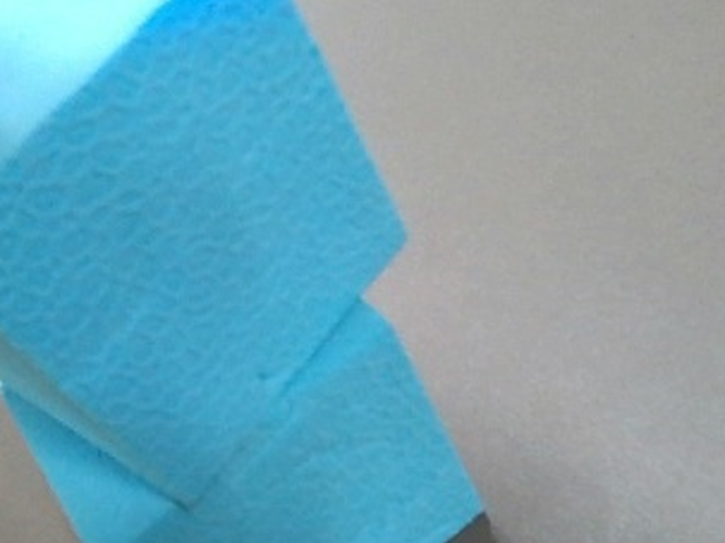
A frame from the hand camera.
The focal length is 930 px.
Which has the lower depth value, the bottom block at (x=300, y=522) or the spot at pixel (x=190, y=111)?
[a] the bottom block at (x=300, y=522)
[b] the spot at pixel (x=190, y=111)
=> b
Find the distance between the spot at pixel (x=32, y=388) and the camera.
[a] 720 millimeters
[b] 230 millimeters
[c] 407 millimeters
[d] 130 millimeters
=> d
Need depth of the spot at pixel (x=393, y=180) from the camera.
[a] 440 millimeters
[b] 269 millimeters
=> b
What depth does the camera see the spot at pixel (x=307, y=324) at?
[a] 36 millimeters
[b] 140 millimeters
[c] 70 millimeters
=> b
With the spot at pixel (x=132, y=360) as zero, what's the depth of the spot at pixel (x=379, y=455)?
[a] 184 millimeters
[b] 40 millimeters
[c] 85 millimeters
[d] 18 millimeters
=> b
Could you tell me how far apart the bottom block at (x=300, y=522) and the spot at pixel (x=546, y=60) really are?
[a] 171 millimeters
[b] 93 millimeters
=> a
